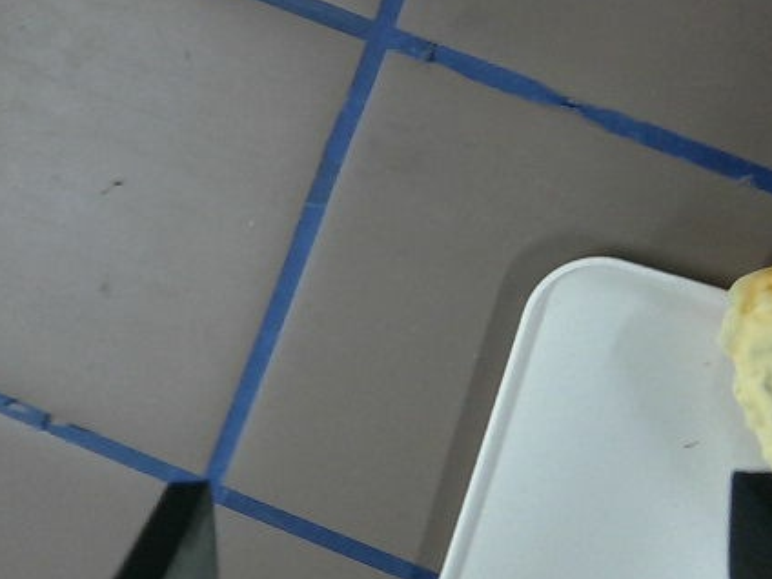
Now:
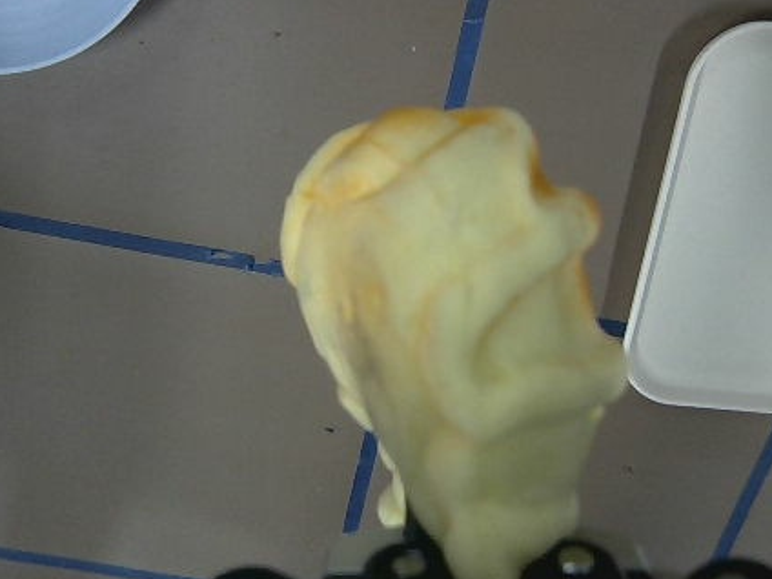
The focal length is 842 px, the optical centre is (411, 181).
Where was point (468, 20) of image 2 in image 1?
[310, 204]
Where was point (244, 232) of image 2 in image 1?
[47, 386]
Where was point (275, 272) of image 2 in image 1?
[73, 437]
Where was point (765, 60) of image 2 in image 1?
[615, 301]
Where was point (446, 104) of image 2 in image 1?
[276, 289]
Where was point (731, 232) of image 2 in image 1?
[570, 489]
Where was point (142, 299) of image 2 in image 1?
out of view
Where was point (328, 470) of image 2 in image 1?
out of view
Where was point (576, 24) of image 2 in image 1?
[420, 227]
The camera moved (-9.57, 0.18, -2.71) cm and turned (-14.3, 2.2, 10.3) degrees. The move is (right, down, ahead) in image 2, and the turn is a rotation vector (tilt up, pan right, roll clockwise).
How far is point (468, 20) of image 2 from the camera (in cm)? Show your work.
In image 1: (310, 204)
Lens distortion: small
Corrected for the turn = (310, 204) rotated by (14.3, -2.2, -10.3) degrees = (261, 13)
Shift in x = 261 - 468 = -207 px
Pixels from centre = 261 - 411 = -150 px
Depth = (focal length * move right - pixels from centre * move ahead) / shift = (842 * (-9.57) - (-150) * (-2.71)) / (-207) = (-8057.94 - 406.5) / (-207) = -8464.44 / (-207) = 40.9 cm
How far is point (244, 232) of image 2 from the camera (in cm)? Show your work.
In image 1: (47, 386)
Lens distortion: small
Corrected for the turn = (47, 386) rotated by (14.3, -2.2, -10.3) degrees = (46, 237)
Shift in x = 46 - 244 = -198 px
Pixels from centre = 46 - 411 = -365 px
Depth = (focal length * move right - pixels from centre * move ahead) / shift = (842 * (-9.57) - (-365) * (-2.71)) / (-198) = (-8057.94 - 989.15) / (-198) = -9047.09 / (-198) = 45.7 cm
